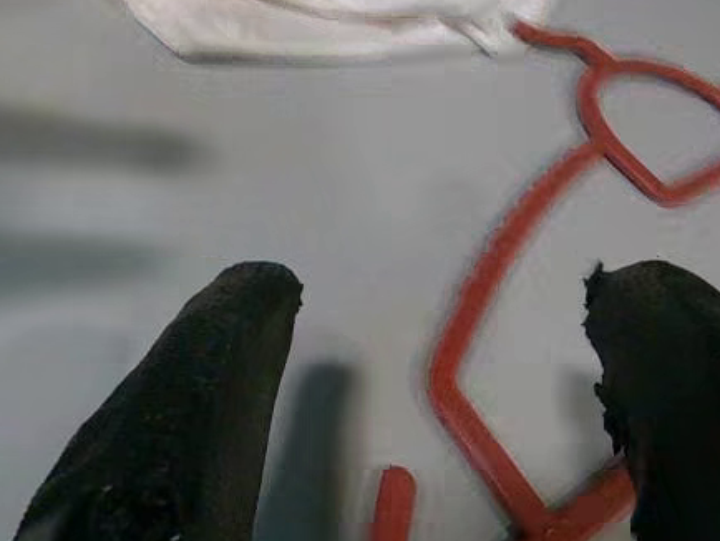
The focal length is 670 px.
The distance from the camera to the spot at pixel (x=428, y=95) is 218 millimetres.
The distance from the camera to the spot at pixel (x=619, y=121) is 235 millimetres.
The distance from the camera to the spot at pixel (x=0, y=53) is 185 millimetres.
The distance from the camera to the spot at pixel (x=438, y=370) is 149 millimetres.
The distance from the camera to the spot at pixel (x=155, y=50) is 200 millimetres.
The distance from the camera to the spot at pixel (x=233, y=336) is 82 millimetres.
